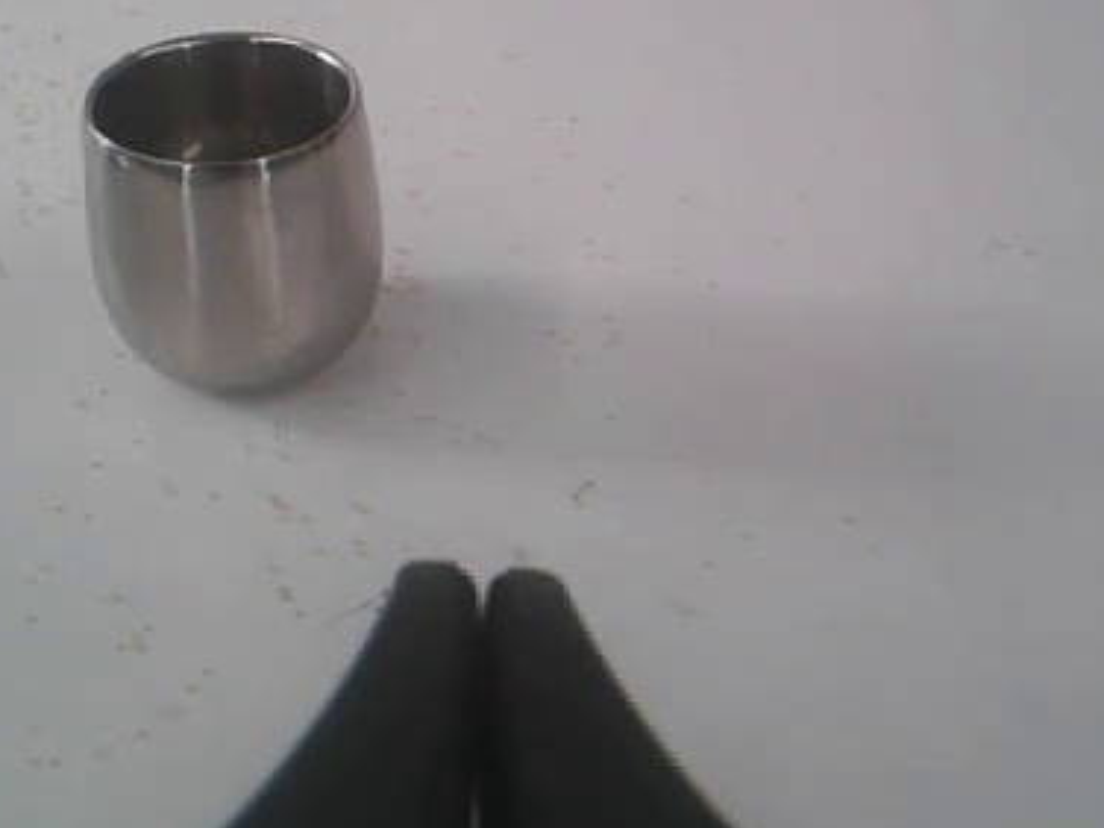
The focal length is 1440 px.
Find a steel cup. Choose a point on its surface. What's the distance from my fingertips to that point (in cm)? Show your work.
Where the fingertips would meet: at (474, 669), depth: about 12.0 cm
Steel cup: at (227, 212), depth: about 35.1 cm
Forward = object depth - fingertip depth = 35.1 - 12.0 = 23.1 cm
Right of the fingertips: about -6.1 cm
Down from the fingertips: about -4.9 cm
Distance = sqrt(forward^2 + right^2 + down^2) = sqrt(23.1^2 + (-6.1)^2 + (-4.9)^2) = 24.4 cm
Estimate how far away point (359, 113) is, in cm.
37.1
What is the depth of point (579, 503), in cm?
35.9
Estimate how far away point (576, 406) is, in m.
0.388
